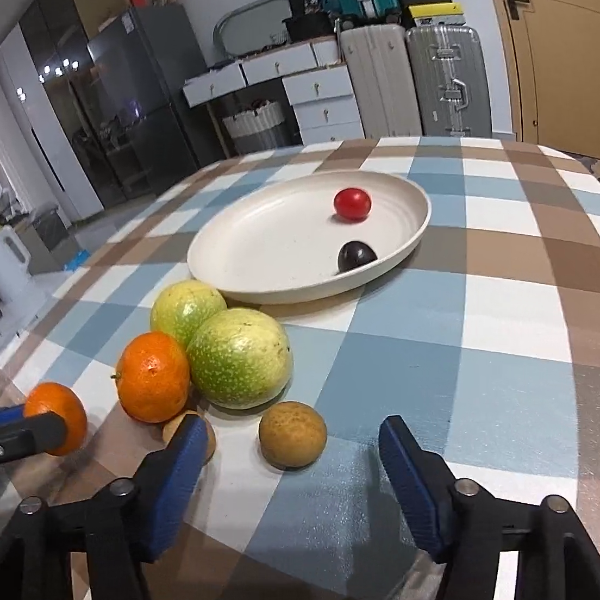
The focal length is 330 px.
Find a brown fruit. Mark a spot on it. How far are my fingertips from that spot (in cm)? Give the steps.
Where the fingertips would meet: at (294, 431), depth ≈ 12.9 cm
Brown fruit: at (293, 433), depth ≈ 12.8 cm
Ahead = object depth - fingertip depth = 12.8 - 12.9 = -0.1 cm
Right of the fingertips ≈ 0.0 cm
Down from the fingertips ≈ 0.0 cm
Distance = √(ahead² + right² + down²) = √((-0.1)² + 0.0² + 0.0²) = 0.1 cm
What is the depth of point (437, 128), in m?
1.26
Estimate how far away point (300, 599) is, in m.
0.10
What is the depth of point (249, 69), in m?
1.32
